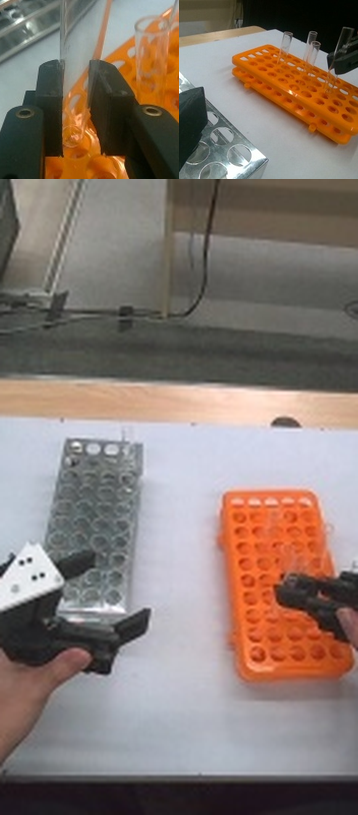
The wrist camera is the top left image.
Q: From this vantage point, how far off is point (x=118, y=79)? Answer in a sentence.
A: The camera sees point (x=118, y=79) at a depth of 8.8 cm.
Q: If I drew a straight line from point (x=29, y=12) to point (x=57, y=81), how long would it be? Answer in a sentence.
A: Measured point to point, point (x=29, y=12) and point (x=57, y=81) are 19.4 cm apart.
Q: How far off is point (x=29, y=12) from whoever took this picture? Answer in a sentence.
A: Relative to the camera, point (x=29, y=12) sits at a depth of 24.8 cm.
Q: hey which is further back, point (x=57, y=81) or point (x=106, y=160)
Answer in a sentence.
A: Of point (x=57, y=81) and point (x=106, y=160), the one with the larger depth is point (x=106, y=160).
